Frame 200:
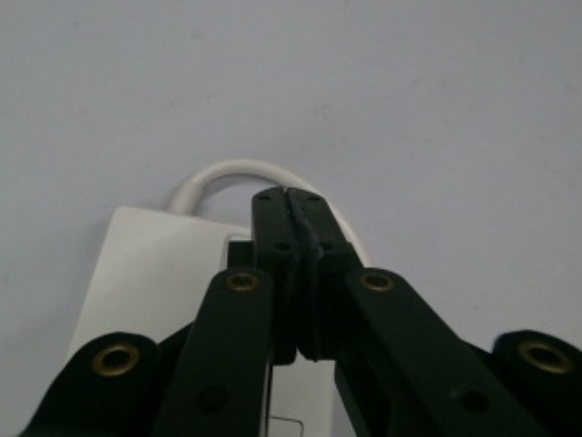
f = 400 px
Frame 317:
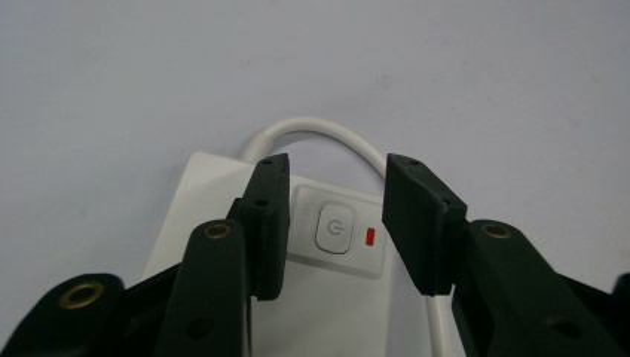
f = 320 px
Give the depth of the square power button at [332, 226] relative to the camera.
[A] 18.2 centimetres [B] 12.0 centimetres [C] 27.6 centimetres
B

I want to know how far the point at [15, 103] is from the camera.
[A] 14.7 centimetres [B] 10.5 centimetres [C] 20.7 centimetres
A

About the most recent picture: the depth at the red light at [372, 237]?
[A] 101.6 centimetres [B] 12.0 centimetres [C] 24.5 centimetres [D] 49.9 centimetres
B

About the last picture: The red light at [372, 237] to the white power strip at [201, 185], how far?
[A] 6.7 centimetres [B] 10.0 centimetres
A

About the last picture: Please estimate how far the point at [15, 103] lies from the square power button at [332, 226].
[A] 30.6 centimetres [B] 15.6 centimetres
B

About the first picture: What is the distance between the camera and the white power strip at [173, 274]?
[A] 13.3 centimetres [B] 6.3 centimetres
A

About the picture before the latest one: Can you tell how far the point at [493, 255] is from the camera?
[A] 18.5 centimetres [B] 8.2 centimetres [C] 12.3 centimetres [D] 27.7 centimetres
A

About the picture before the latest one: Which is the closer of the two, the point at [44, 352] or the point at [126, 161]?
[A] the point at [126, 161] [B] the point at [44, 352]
B

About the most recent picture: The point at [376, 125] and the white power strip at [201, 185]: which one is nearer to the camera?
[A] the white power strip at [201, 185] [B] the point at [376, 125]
A

